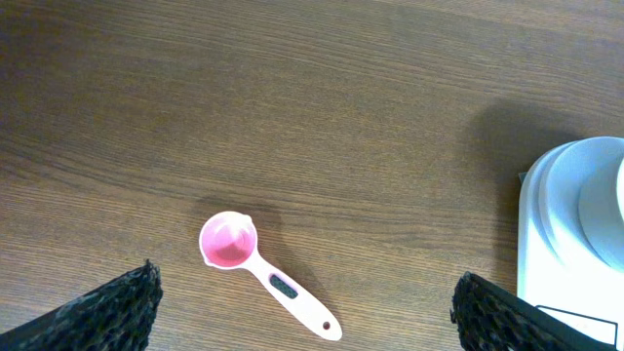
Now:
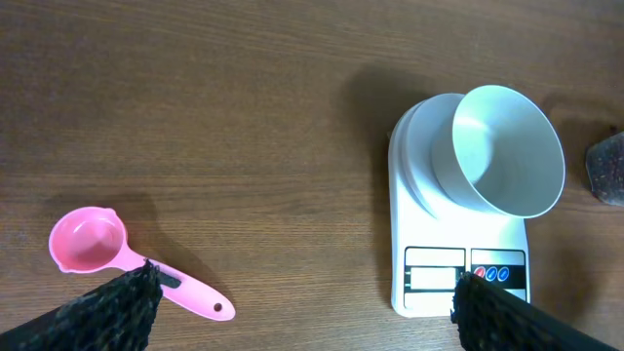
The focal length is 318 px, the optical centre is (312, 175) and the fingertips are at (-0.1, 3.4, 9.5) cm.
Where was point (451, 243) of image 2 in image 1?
[595, 310]
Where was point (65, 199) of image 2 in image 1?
[212, 201]
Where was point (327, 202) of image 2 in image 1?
[445, 239]
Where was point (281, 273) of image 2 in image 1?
[390, 304]
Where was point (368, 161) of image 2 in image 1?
[493, 202]
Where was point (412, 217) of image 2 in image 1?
[543, 267]
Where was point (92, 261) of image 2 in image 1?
[228, 260]
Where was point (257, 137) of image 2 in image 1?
[380, 165]
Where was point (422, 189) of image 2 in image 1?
[560, 238]
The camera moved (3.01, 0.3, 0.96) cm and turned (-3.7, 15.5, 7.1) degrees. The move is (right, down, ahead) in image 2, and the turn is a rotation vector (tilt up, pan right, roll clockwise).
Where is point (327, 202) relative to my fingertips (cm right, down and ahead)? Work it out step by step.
In image 1: (445, 239)
Lens distortion: small
Without the rotation = (445, 239) rotated by (3.7, -15.5, -7.1) degrees = (357, 204)
Shift in x = 357 - 327 = 30 px
Pixels from centre = 357 - 312 = 45 px
Depth = (focal length * move right - pixels from centre * move ahead) / shift = (318 * 3.01 - 45 * 0.96) / 30 = (957.18 - 43.2) / 30 = 913.98 / 30 = 30.5 cm
Right of the camera = (x - centre x) * depth / focal length = (327 - 312) * 30.5 / 318 = 1.4 cm
Down from the camera = (y - centre y) * depth / focal length = (202 - 175) * 30.5 / 318 = 2.6 cm
Offset = (right, down, depth) - fingertips = (1.4, 2.6, 30.5) - (-0.1, 3.4, 9.5) = (1.5, -0.8, 21.0) cm
Between the fingers? no
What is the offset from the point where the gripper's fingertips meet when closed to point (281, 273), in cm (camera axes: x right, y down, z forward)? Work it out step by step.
In image 1: (390, 304)
Lens distortion: small
Without the rotation = (390, 304) rotated by (3.7, -15.5, -7.1) degrees = (315, 272)
Shift in x = 315 - 281 = 34 px
Pixels from centre = 315 - 312 = 3 px
Depth = (focal length * move right - pixels from centre * move ahead) / shift = (318 * 3.01 - 3 * 0.96) / 34 = (957.18 - 2.88) / 34 = 954.3 / 34 = 28.1 cm
Right of the camera = (x - centre x) * depth / focal length = (281 - 312) * 28.1 / 318 = -2.7 cm
Down from the camera = (y - centre y) * depth / focal length = (273 - 175) * 28.1 / 318 = 8.7 cm
Offset = (right, down, depth) - fingertips = (-2.7, 8.7, 28.1) - (-0.1, 3.4, 9.5) = (-2.6, 5.3, 18.6) cm
Between the fingers? no
